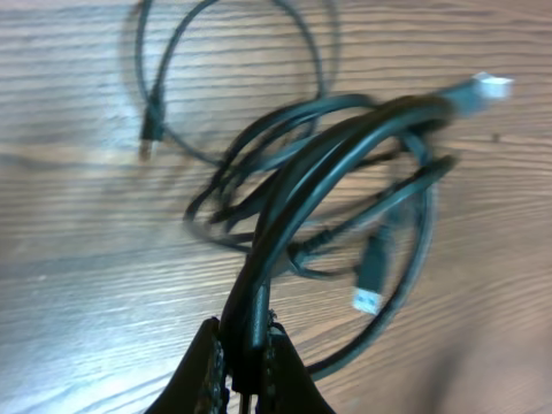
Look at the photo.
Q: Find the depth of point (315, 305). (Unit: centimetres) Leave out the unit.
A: 33.3
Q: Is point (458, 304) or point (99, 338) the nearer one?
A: point (99, 338)
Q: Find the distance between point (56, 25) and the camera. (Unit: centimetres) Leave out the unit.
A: 20.8
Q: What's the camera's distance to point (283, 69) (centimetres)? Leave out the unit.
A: 28.0
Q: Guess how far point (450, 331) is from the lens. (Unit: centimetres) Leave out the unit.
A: 42.8
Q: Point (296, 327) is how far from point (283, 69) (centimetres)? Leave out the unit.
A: 21.2
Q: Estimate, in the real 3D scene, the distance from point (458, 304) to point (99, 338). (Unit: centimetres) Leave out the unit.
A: 36.9
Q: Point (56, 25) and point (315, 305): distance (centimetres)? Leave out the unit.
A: 28.1
